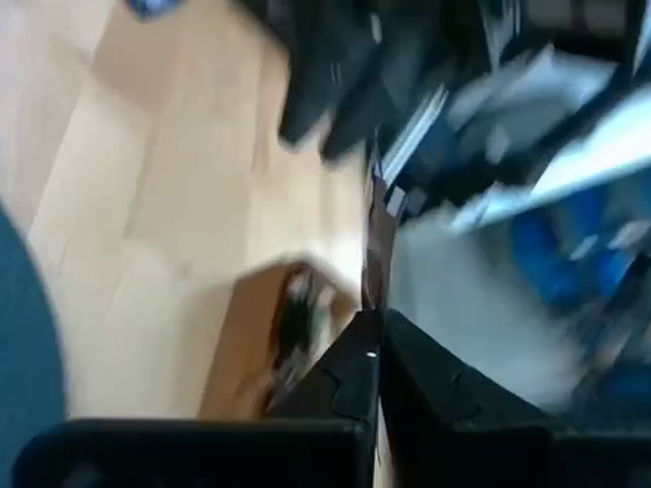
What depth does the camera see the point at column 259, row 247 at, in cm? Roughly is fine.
The camera is 36 cm from the point at column 259, row 247.
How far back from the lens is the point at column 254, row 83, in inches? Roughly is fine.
Estimated at 17 in.
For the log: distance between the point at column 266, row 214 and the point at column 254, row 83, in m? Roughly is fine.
~0.14 m
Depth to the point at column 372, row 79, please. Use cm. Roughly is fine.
Estimated at 18 cm.
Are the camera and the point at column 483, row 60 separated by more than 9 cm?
yep
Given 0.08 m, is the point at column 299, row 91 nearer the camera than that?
nope
